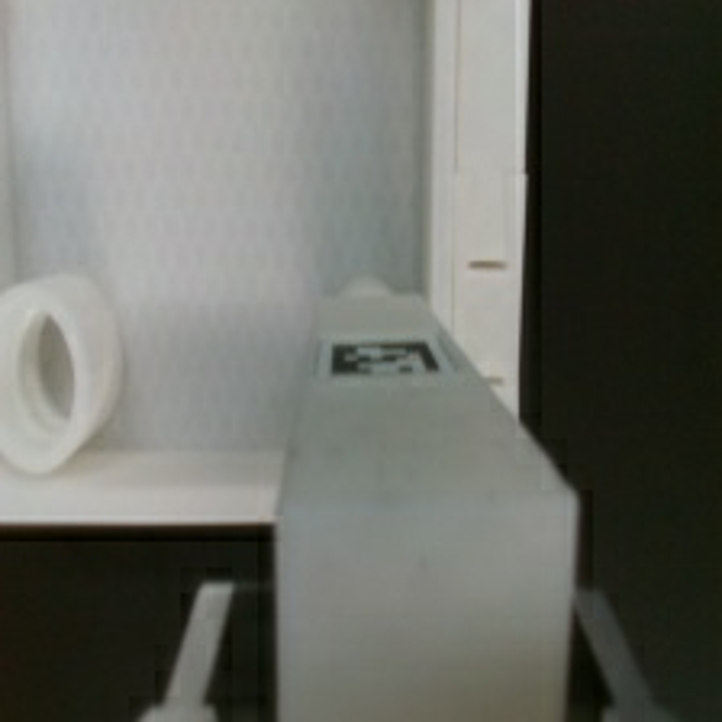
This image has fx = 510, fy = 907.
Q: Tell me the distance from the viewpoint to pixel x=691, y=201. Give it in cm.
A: 18.2 cm
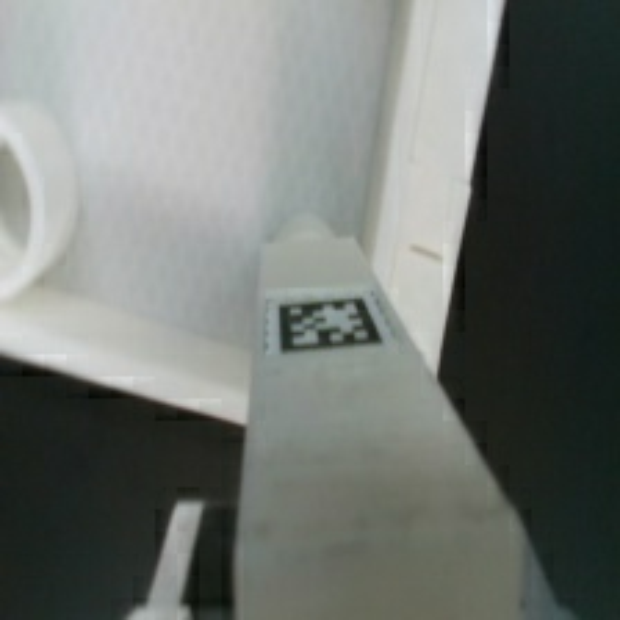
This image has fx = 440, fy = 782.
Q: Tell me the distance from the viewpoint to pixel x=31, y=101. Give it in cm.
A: 15.6 cm
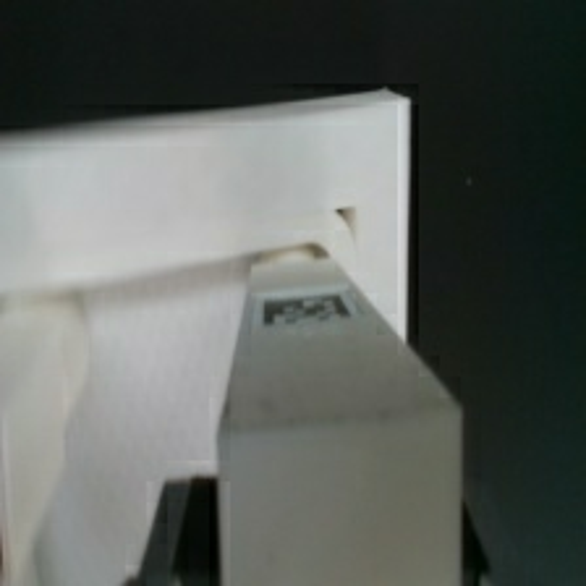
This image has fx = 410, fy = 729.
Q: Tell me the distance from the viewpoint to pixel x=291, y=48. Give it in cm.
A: 17.1 cm
